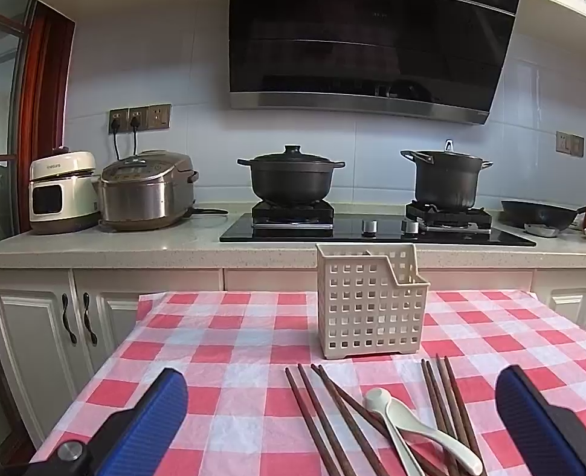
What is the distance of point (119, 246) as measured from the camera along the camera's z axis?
794mm

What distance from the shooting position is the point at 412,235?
2.849 feet

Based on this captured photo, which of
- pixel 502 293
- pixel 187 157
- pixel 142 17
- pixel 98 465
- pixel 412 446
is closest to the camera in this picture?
pixel 98 465

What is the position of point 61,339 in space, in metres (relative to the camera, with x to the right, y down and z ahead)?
(-0.613, 0.244, 0.810)

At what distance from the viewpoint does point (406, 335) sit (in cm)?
49.2

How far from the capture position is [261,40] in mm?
1038

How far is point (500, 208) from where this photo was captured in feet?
4.40

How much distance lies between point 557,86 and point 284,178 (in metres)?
1.30

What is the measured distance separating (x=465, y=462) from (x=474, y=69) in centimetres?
120.7

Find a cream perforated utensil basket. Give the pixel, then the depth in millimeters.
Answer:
[371,301], 478 millimeters

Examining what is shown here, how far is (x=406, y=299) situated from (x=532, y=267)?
50.9 centimetres

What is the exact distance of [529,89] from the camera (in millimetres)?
1245

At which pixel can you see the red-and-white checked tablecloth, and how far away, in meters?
(246, 474), 0.283 meters

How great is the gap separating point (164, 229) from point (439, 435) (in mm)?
880

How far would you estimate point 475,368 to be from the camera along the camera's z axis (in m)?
0.44

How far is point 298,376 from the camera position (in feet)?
1.49

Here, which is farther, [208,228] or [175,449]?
[208,228]

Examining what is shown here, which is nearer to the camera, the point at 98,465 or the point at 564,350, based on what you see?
the point at 98,465

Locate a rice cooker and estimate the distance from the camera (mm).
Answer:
[144, 189], 945 mm

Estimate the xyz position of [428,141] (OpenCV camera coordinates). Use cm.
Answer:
(49.6, -37.0, 129.7)

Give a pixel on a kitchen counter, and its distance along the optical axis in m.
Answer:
(101, 250), 0.766 m
